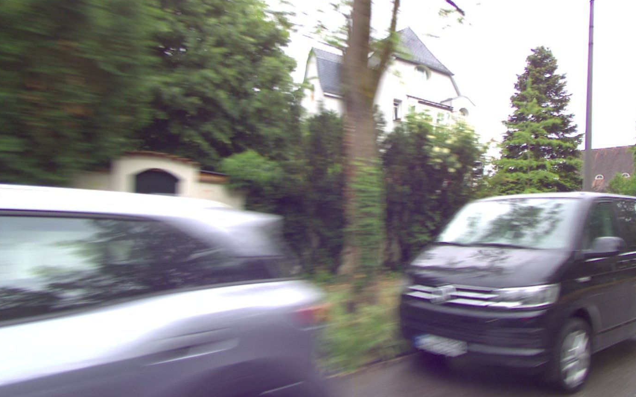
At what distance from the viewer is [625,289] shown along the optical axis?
4.81m

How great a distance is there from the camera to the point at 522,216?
613 cm

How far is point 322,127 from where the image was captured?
1024cm

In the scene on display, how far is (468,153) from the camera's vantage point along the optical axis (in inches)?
496

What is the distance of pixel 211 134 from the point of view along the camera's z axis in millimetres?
14673

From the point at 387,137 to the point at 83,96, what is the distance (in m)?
6.60

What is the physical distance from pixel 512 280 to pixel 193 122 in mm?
12142

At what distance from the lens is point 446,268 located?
454 cm

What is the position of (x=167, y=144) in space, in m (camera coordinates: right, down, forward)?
(-4.61, -1.59, 14.58)

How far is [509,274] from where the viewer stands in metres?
4.09

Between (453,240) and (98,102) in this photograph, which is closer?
(453,240)

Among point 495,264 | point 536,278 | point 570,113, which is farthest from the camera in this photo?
point 570,113

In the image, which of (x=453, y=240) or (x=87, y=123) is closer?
(x=453, y=240)

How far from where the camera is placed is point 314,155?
10.1m

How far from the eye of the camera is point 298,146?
10.5 metres

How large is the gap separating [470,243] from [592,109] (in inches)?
671

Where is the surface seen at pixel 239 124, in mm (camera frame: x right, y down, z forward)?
(-2494, -2291, 15209)

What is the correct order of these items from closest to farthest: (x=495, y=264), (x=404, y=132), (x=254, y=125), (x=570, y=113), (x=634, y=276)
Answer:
(x=495, y=264), (x=634, y=276), (x=404, y=132), (x=254, y=125), (x=570, y=113)

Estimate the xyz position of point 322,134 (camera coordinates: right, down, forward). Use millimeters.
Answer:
(105, -1358, 10262)

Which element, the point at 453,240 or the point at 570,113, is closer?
the point at 453,240

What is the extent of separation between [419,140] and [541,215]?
6469mm

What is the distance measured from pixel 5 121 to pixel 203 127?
788cm

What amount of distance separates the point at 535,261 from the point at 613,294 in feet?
3.67
